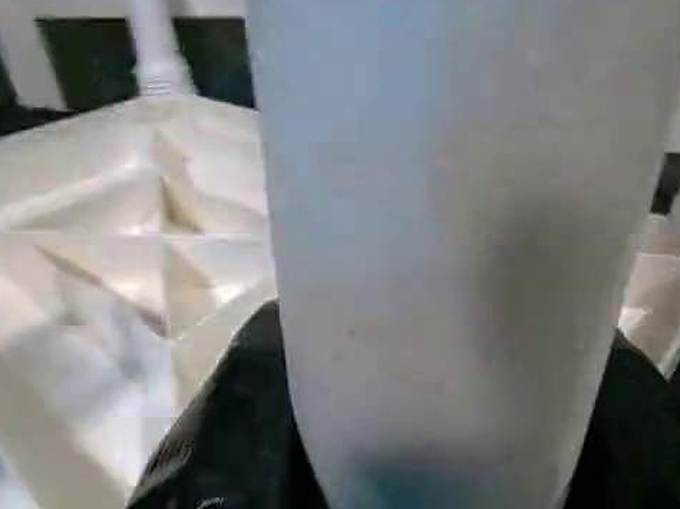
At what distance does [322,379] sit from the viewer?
6.2cm

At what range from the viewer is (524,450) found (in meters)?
0.062

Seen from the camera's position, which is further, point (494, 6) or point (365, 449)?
point (365, 449)

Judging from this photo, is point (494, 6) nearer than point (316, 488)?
Yes

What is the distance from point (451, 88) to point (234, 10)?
58.4 centimetres

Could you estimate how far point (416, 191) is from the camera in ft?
0.158

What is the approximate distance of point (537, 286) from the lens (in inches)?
2.03

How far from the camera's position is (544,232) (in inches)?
1.94

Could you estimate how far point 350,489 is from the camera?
2.61 inches

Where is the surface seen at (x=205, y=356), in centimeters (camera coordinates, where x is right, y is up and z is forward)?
(-6.9, -5.3, 29.3)

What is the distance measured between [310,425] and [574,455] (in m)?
0.034

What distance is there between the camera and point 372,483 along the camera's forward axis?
2.53 inches

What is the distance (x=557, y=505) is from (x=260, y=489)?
4.1 cm

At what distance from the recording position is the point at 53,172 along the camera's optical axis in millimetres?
482

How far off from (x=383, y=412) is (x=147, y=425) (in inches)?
9.24

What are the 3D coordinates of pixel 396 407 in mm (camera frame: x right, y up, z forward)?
(6, -16, 59)

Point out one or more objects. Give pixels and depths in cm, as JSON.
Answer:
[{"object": "leg", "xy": [477, 194], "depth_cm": 4.7}]
